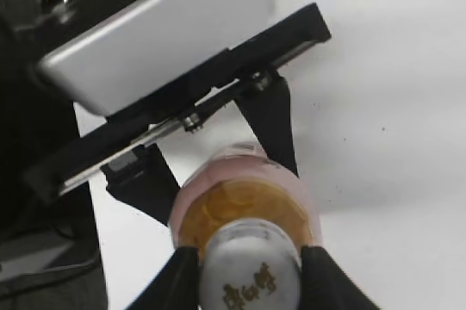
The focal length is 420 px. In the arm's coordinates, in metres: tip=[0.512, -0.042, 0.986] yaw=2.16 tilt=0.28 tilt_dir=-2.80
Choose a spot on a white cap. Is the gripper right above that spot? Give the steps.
White cap: at (248, 288)
Going straight down, the gripper lands at: (251, 279)
Gap right in the picture ≈ -0.001 m
Gap up in the picture ≈ 0.001 m
Picture right, in the arm's axes = (cos(yaw), sin(yaw)) = (cos(2.16), sin(2.16)) = (-0.556, 0.831)
Picture up, in the arm's axes = (-sin(yaw), cos(yaw)) = (-0.831, -0.556)
Move = gap right × picture right + gap up × picture up = -0.001 × (-0.556, 0.831) + 0.001 × (-0.831, -0.556) = (0.000, -0.001) m
Goal = tip + move = (0.512, -0.042) + (0.000, -0.001) = (0.512, -0.043) m
Distance to move = √(0.000² + (-0.001)²) = 0.001 m
Lined up (within 0.02 m)? 0.001 < 0.02, so yes
